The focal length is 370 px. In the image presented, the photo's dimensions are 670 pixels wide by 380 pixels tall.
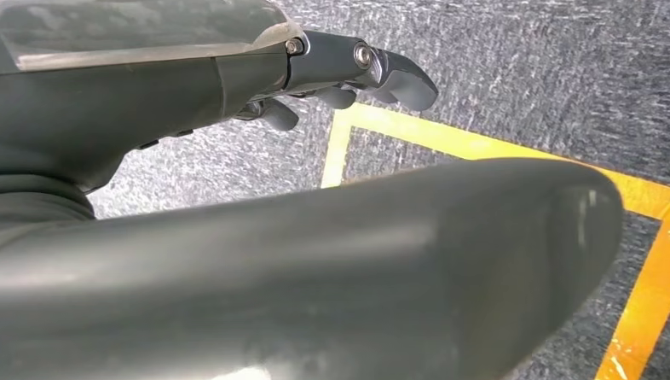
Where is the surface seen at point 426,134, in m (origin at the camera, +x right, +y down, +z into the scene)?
(0.172, -0.104, 0.688)

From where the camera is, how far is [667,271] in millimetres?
523

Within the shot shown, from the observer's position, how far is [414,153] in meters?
0.71

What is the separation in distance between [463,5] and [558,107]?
0.23 meters

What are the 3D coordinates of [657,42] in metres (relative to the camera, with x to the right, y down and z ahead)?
(0.443, -0.202, 0.498)

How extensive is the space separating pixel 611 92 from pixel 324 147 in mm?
534

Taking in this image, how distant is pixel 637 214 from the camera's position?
533mm

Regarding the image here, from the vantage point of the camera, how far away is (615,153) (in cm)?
54.1

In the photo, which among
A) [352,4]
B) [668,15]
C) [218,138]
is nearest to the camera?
[668,15]

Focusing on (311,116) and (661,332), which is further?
(311,116)

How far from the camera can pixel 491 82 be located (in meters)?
0.61

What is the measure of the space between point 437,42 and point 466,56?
0.194ft

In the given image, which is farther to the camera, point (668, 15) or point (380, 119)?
point (380, 119)

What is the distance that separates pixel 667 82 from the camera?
499mm

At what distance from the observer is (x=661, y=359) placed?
0.54m

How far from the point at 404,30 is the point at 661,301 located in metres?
0.60

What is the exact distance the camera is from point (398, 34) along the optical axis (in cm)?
68.4

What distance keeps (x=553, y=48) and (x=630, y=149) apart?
0.19m

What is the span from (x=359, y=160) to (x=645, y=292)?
523 mm

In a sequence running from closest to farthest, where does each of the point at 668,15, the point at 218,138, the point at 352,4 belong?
1. the point at 668,15
2. the point at 352,4
3. the point at 218,138

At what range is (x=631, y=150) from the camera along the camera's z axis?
0.53 meters

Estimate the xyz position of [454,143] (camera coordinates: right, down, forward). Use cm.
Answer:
(21.6, -8.3, 66.0)

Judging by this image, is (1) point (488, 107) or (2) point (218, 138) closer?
(1) point (488, 107)
